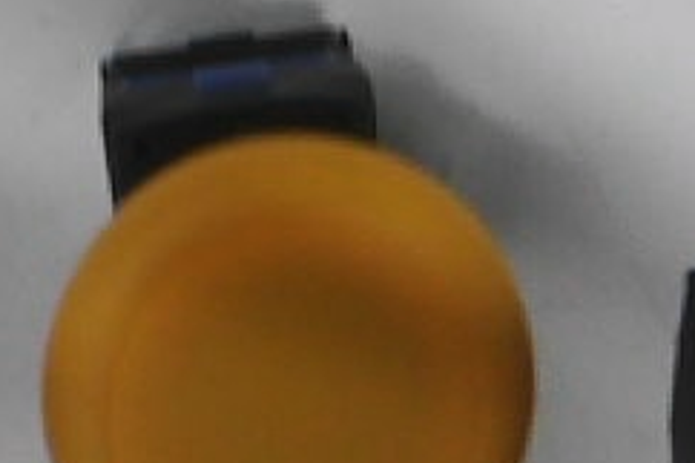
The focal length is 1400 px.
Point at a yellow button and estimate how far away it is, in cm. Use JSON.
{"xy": [291, 375], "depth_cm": 10.7}
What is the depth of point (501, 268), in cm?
11.0
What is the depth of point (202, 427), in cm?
10.7
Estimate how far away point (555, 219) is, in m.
0.188
